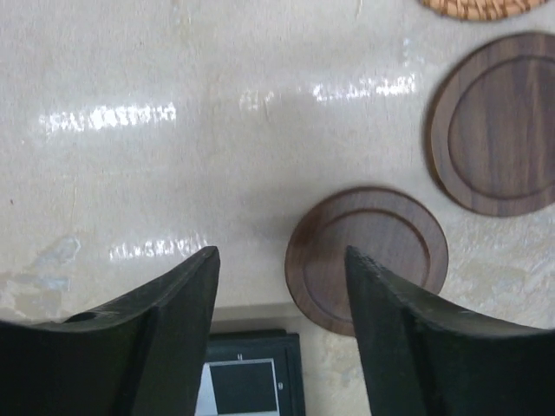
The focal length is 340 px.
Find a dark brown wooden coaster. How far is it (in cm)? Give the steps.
Position in the image: (380, 221)
Endpoints: (290, 292), (435, 219)
Size in the image = sqrt((435 - 290)^2 + (292 - 219)^2) = 162 px
Physical size ≈ 9.0 cm
Depth = focal length * physical size / size in the image = 340 * 9.0 / 162 = 18.9 cm
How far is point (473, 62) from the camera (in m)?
0.159
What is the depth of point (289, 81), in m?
0.169
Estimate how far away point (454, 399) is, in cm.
6.1
